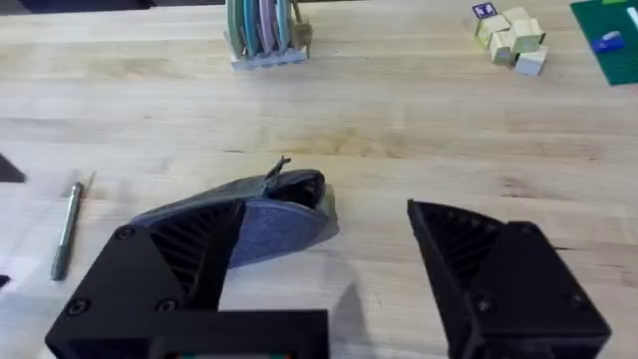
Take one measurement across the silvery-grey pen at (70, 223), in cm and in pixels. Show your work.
True size ≈ 14.0 cm
Opposite edges: (56, 280), (80, 184)
Size in the image = sqrt((80 - 56)^2 + (280 - 184)^2) = 99 px
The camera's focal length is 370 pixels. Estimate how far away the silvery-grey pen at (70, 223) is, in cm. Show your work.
Depth = focal length * true size / size in the image = 370 * 14.0 / 99 = 52.3 cm
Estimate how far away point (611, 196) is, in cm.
40.7
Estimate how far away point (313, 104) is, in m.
0.540
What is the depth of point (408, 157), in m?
0.473
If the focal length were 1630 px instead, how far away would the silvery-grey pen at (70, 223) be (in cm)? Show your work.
Depth = focal length * true size / size in the image = 1630 * 14.0 / 99 = 230.5 cm
